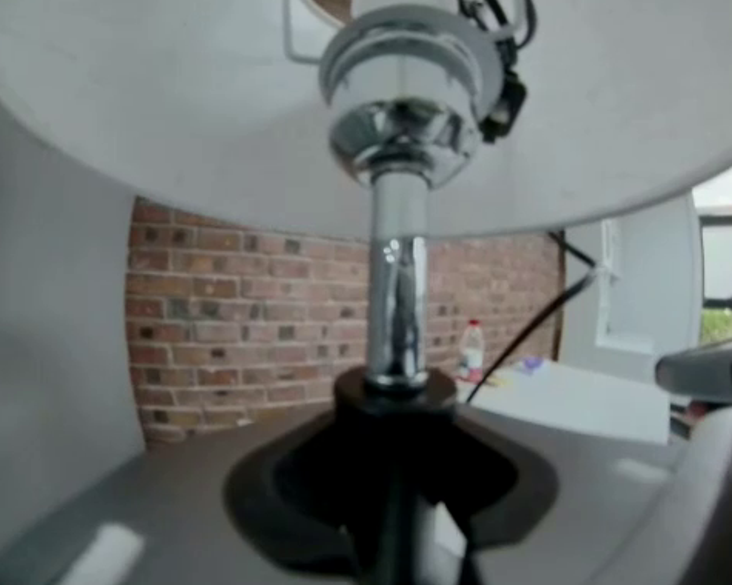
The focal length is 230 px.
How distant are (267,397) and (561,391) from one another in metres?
0.896

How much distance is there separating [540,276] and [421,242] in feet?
4.896

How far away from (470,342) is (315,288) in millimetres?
467

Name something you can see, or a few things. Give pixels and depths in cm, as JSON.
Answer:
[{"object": "black collar", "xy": [395, 387], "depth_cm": 7.2}, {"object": "polished chrome stem", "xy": [398, 308], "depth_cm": 7.3}]

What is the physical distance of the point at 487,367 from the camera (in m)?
0.983

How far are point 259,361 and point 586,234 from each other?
6.058 feet

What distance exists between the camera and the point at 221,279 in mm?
535

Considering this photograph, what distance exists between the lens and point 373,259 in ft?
0.251

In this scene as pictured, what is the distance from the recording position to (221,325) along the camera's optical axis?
1.775 ft

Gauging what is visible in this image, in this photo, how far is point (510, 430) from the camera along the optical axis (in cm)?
6.1

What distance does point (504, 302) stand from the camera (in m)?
1.011

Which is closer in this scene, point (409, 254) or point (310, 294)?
point (409, 254)

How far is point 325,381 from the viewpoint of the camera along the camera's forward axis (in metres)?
0.664

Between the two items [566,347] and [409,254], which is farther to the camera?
[566,347]

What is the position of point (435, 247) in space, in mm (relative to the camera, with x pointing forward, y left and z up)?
(807, -250, 165)

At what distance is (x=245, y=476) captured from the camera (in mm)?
45

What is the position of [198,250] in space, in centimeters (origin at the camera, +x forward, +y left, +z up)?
(50.7, 41.5, 10.1)

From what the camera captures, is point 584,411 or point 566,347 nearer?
point 584,411
